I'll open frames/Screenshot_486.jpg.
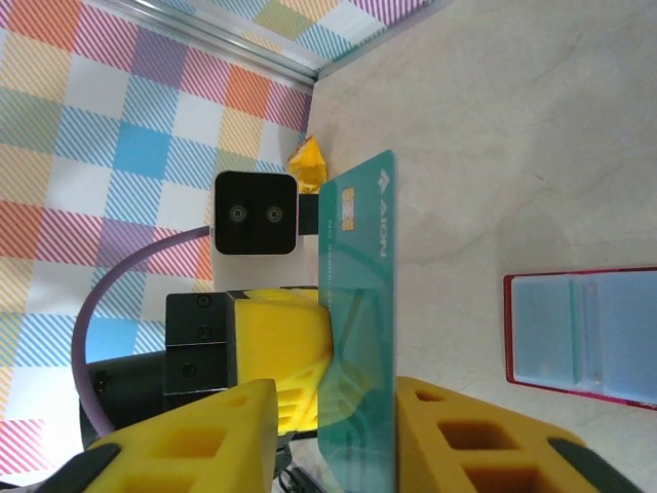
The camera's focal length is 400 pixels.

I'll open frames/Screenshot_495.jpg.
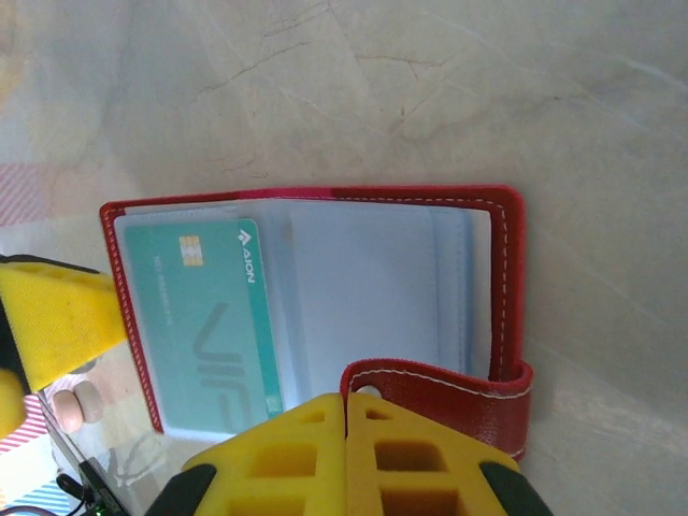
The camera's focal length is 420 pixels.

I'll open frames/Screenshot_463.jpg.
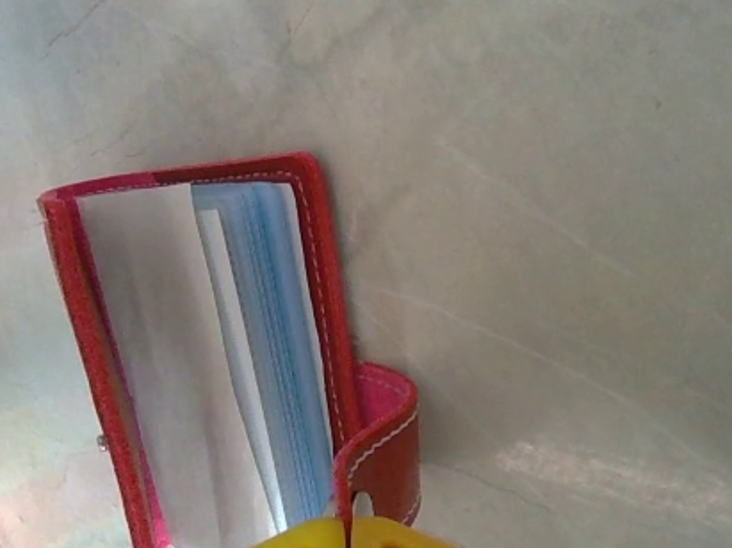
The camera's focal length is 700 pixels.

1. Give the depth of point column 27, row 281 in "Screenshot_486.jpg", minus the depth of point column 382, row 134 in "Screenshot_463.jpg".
0.529 meters
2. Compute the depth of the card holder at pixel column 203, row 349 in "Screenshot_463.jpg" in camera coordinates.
0.137 meters
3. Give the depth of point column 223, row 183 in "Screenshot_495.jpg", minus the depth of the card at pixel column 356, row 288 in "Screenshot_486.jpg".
0.074 meters
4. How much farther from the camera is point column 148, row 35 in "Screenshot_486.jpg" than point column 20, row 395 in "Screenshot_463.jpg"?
0.437 meters
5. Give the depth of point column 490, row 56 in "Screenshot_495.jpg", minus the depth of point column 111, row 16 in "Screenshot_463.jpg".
-0.074 meters
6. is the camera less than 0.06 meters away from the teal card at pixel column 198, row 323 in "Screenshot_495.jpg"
No
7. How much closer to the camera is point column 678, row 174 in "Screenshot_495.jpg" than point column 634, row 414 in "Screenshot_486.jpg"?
0.227 meters
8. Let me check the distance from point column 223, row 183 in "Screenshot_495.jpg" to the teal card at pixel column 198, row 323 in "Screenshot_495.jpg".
0.057 meters
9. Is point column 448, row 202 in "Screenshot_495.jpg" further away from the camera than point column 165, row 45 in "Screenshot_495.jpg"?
No
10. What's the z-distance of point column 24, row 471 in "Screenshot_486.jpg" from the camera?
0.655 meters
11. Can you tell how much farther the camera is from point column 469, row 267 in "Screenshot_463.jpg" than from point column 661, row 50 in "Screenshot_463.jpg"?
0.028 meters
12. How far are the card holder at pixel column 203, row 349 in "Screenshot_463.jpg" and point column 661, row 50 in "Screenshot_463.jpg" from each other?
0.095 meters
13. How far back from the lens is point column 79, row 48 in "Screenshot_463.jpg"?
0.179 meters
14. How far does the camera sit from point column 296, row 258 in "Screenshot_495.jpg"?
0.130 meters
